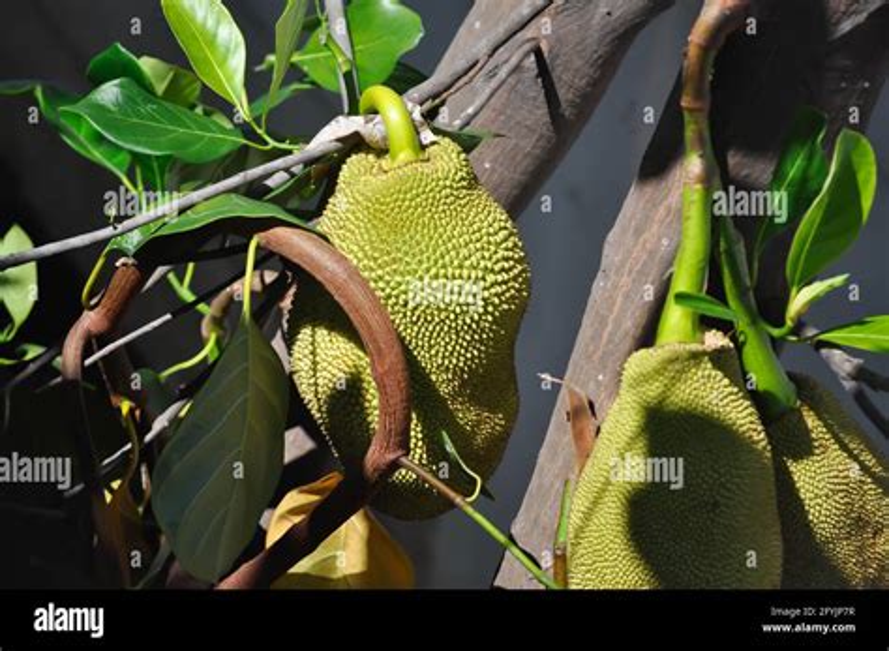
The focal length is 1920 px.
(1) Which is of larger size, the jackfruit at (430, 314) or the green fruit stem at (479, 522)?
Solution: the jackfruit
(2) 0.2m of clearance, enough for the glossy green leaf at (224, 456)?
Solution: yep
(3) How much is the width of the jackfruit at (430, 314)?
Solution: 0.18m
(4) Can the hand, opened 0.02m, get around the green fruit stem at (479, 522)?
Solution: yep
